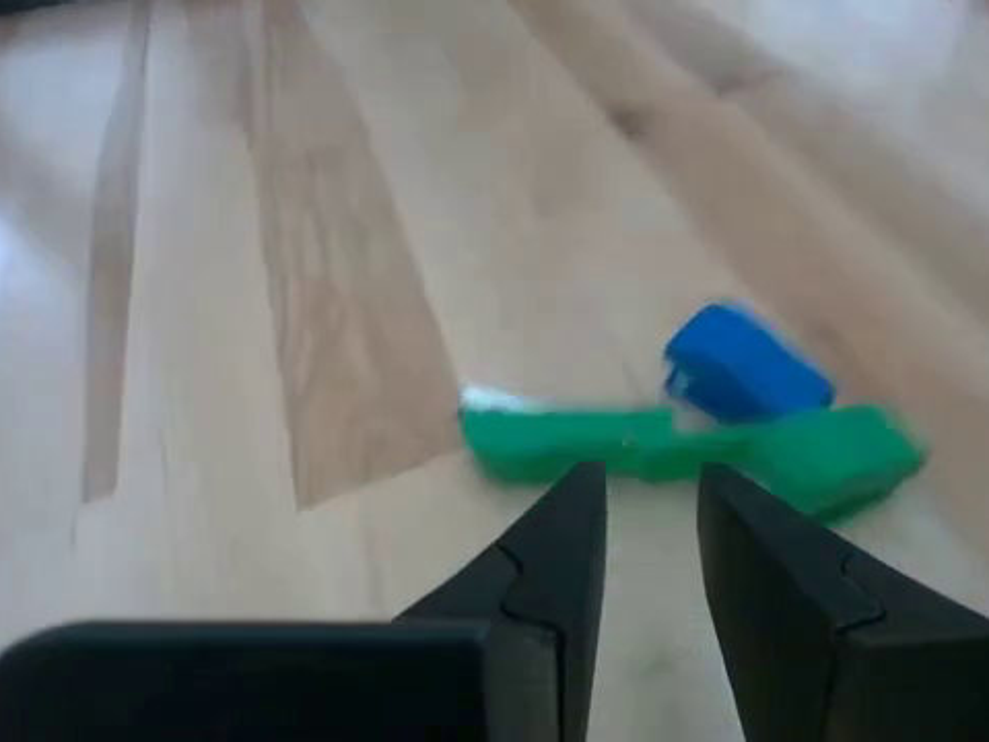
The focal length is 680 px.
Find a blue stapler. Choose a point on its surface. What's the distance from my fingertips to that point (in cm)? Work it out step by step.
Where the fingertips would meet: at (656, 488), depth ≈ 10.9 cm
Blue stapler: at (742, 378), depth ≈ 15.2 cm
Forward = object depth - fingertip depth = 15.2 - 10.9 = 4.3 cm
Right of the fingertips ≈ 2.4 cm
Down from the fingertips ≈ -1.7 cm
Straight-line distance = √(forward² + right² + down²) = √(4.3² + 2.4² + (-1.7)²) = 5.2 cm
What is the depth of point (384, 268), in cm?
21.5
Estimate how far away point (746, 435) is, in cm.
14.2
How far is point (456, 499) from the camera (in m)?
0.160
